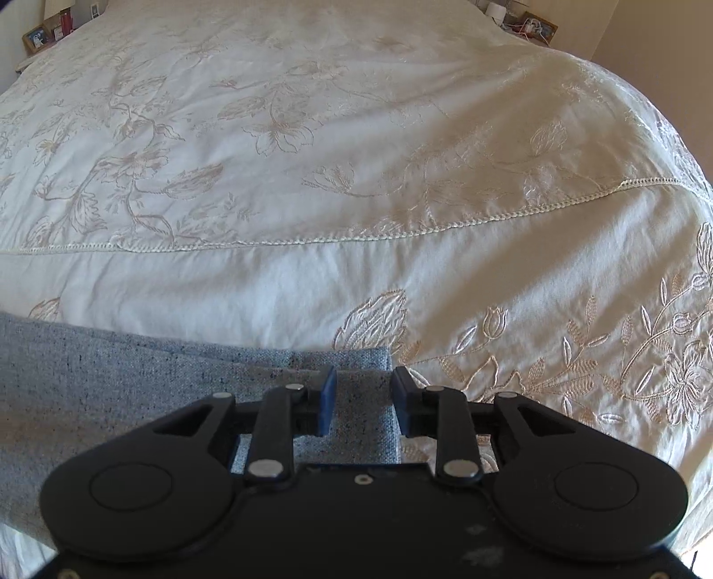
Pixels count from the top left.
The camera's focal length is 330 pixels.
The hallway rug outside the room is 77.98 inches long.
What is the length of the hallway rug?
The hallway rug is 77.98 inches long.
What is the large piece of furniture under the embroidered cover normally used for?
It is normally used for sleeping or resting on.
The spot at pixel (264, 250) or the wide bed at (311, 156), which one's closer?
spot at pixel (264, 250)
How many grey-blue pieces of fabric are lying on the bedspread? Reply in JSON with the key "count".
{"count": 1}
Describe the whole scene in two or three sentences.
A bed with a cream bedspread embroidered with flowers and leaves fills most of the view. A folded grey-blue cloth lies on it near the front, with a black gripper in the foreground. Some small items, including framed pictures, can be seen in the far corners of the room.
